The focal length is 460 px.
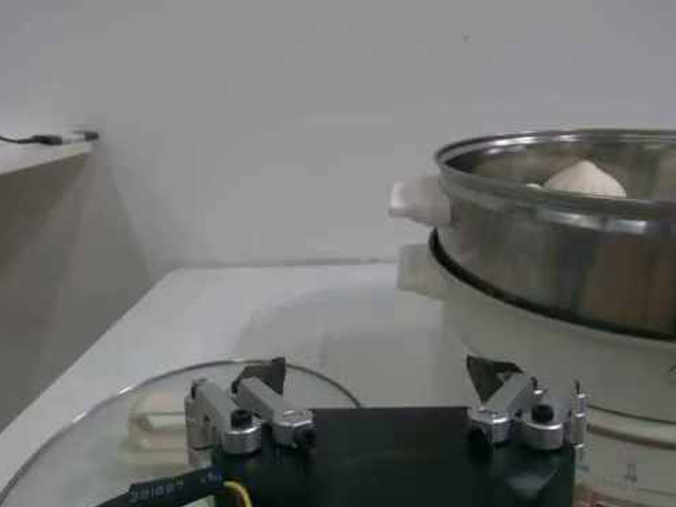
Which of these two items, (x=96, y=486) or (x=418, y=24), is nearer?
(x=96, y=486)

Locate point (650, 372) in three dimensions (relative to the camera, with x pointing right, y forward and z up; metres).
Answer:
(0.167, 0.233, -0.063)

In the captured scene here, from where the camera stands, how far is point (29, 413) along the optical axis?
429mm

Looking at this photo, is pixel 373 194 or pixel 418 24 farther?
pixel 373 194

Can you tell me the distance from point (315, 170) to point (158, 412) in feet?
1.450

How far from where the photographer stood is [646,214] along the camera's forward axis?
20.8 cm

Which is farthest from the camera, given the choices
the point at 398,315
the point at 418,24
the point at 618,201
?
the point at 418,24

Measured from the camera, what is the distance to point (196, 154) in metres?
0.685

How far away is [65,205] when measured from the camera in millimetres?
725

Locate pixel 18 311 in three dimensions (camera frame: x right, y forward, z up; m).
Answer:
(-0.553, 0.798, -0.101)

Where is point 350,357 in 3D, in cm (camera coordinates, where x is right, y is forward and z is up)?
(1.4, 48.4, -11.1)

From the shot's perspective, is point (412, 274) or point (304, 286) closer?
point (412, 274)

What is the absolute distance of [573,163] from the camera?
0.437 metres

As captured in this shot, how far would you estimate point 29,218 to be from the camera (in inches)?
29.00

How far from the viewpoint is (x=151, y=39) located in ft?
2.079

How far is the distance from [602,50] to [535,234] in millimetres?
496

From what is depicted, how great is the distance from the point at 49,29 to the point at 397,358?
645 mm

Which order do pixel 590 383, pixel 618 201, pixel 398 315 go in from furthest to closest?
pixel 398 315 → pixel 590 383 → pixel 618 201

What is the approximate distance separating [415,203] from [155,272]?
1.853 feet

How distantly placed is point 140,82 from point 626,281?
660 mm

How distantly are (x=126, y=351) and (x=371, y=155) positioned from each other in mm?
412

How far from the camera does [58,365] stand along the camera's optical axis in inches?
32.80

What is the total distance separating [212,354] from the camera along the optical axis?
19.86 inches
